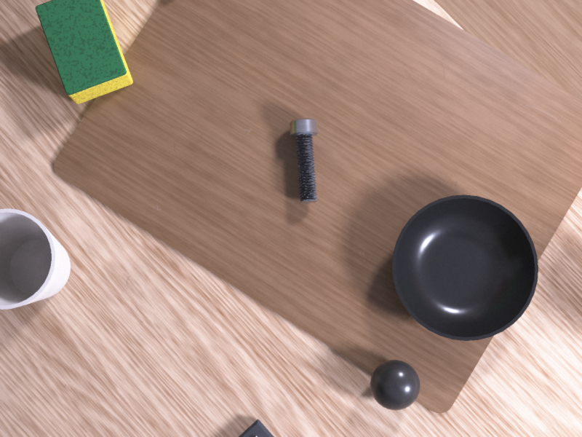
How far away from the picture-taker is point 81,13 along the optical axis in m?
0.820

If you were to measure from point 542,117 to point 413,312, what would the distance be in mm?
220

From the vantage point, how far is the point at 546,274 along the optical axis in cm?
82.7

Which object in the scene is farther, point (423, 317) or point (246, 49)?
point (246, 49)

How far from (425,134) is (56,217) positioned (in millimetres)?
345

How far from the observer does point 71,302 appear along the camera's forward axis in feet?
2.716

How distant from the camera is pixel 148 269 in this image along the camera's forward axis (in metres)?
0.831

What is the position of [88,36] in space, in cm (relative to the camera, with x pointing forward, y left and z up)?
(81.7, 17.9, 16.1)

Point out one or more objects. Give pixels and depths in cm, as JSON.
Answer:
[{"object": "ball", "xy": [395, 384], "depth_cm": 77.1}, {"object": "sponge", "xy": [84, 47], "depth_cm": 81.6}]

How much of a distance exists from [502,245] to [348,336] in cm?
15.9

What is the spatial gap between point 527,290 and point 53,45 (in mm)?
467

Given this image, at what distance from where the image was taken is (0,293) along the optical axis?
77.9cm

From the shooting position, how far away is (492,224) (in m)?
0.817

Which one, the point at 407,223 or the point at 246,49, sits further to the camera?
the point at 246,49

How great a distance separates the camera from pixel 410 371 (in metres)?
0.780

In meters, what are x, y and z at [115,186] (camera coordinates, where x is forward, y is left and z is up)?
(0.838, 0.160, 0.029)

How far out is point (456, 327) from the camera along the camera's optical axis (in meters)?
0.802
